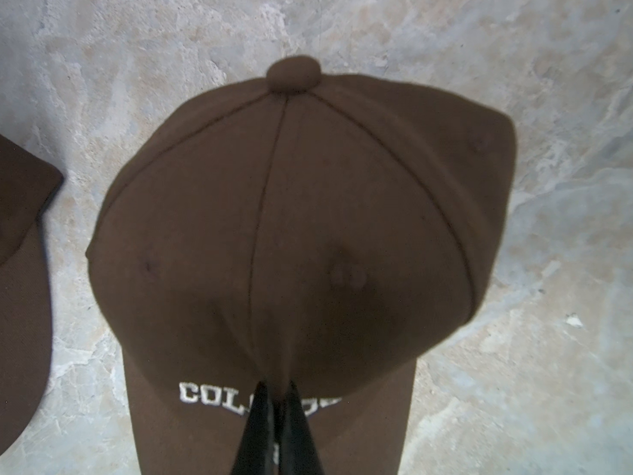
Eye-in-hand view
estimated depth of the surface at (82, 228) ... 15.6 cm
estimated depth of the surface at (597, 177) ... 17.4 cm
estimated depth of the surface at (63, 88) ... 15.1 cm
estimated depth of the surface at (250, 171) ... 7.4 cm
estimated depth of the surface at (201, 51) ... 15.5 cm
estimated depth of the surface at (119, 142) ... 15.5 cm
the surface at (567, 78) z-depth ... 17.0 cm
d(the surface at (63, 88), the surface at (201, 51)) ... 8.4 cm
